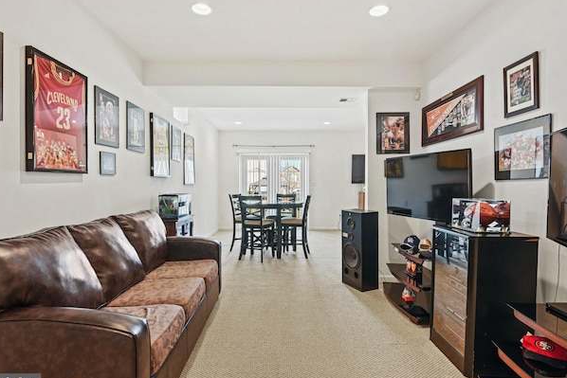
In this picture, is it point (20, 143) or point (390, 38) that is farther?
point (390, 38)

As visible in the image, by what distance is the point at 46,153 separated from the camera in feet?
6.25

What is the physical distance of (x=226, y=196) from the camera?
7.56 meters

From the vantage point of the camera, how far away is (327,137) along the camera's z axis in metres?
7.59

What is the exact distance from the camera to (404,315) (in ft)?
8.65

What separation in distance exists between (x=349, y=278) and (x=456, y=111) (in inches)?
81.8

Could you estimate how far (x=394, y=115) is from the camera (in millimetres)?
3562

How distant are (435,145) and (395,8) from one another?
150cm

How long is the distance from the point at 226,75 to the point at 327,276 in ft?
9.06

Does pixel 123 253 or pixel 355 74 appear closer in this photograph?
pixel 123 253

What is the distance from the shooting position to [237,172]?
7515 mm

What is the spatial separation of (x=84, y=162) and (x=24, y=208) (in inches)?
23.9

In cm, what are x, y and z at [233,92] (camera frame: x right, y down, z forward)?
(-61, -118, 360)

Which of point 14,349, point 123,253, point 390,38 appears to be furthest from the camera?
point 390,38

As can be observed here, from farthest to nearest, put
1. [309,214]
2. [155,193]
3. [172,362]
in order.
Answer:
[309,214] > [155,193] > [172,362]

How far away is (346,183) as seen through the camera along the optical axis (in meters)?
7.63

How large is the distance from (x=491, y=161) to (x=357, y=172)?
16.9ft

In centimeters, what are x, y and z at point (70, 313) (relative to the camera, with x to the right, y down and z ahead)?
(-89, 52, 121)

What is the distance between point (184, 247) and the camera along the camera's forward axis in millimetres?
2881

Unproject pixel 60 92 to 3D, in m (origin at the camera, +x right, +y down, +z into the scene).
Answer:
(-1.57, -0.68, 2.04)

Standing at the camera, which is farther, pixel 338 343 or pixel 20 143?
pixel 338 343

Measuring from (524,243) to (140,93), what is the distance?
12.1 feet

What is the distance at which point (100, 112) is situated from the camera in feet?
8.28
